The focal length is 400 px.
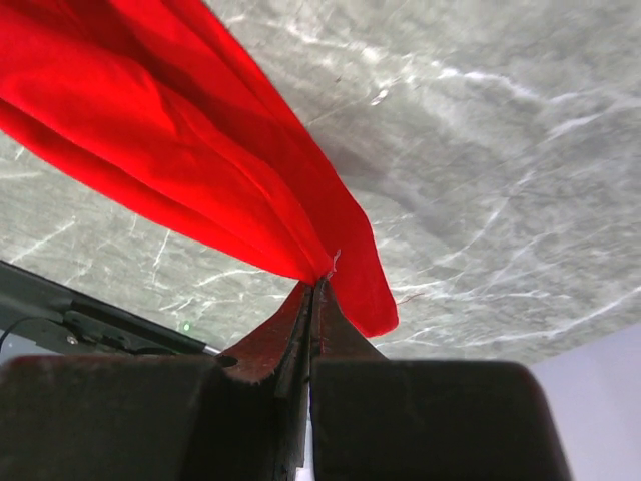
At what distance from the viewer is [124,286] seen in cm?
31.4

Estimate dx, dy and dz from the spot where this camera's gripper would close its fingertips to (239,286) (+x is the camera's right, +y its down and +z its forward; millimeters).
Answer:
(-62, 17, 149)

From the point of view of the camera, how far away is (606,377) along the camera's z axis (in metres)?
0.319

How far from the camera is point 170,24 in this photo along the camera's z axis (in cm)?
16.6

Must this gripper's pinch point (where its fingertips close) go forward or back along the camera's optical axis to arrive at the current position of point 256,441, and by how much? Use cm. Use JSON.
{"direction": "back", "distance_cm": 9.6}

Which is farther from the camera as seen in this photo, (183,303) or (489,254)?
(183,303)

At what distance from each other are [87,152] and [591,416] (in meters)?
0.405

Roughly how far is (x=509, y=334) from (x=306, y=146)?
22.6 cm

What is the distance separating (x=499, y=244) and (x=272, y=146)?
0.151 m

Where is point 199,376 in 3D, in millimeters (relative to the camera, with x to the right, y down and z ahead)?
(-11, 12, 33)

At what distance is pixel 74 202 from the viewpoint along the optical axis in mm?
254

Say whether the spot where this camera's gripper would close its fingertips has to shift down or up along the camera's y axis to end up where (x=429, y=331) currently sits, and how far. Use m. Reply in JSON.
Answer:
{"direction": "down", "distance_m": 0.056}

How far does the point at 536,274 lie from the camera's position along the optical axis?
0.853 ft

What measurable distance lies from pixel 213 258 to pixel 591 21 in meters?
0.245

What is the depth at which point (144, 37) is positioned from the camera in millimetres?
168

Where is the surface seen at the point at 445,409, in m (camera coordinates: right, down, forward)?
(0.009, 0.014, 0.031)

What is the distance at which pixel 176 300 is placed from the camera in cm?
32.0

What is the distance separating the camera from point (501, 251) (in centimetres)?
24.8

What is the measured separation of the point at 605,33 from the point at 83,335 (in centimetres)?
43.8

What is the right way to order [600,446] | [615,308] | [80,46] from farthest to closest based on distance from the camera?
[600,446] → [615,308] → [80,46]

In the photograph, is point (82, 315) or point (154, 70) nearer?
point (154, 70)

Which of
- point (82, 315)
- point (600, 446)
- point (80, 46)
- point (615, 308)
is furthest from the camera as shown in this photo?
point (82, 315)

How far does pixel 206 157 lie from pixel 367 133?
8.0 centimetres

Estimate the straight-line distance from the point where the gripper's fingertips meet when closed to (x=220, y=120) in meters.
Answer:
0.095

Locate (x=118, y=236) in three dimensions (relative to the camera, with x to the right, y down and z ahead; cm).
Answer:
(-14.6, -0.1, 27.3)

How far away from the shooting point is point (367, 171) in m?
0.216

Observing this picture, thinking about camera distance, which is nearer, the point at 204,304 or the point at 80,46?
the point at 80,46
